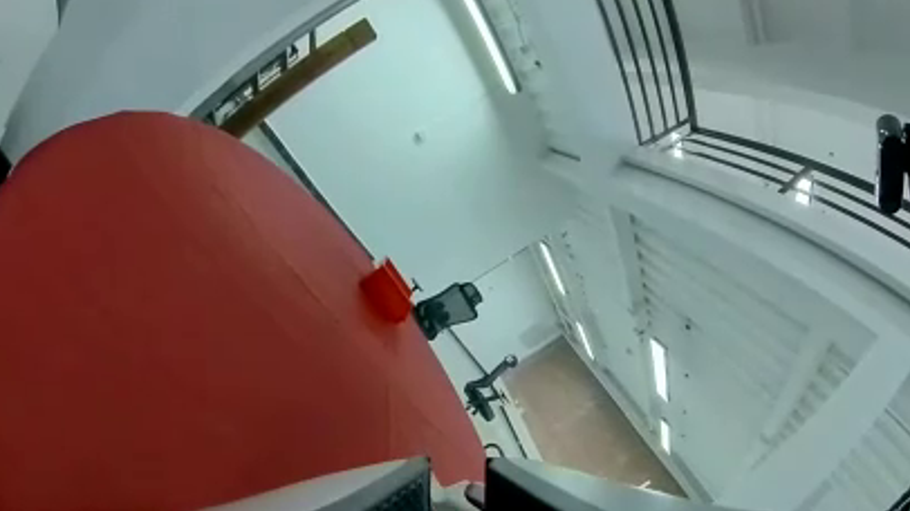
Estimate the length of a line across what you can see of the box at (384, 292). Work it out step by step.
Actual size ≈ 13.4 cm
Edge pixels: (370, 272), (404, 319)
Size in the image = √((404 - 370)² + (319 - 272)²) = 58 px
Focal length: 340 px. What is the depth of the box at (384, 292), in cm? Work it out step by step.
Depth = focal length × actual size / size in the image = 340 × 13.4 / 58 = 78.6 cm
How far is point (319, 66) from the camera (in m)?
1.748
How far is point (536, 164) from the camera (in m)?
3.867
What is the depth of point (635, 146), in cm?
265.3
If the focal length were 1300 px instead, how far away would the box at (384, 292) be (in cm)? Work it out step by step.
Depth = focal length × actual size / size in the image = 1300 × 13.4 / 58 = 300.3 cm
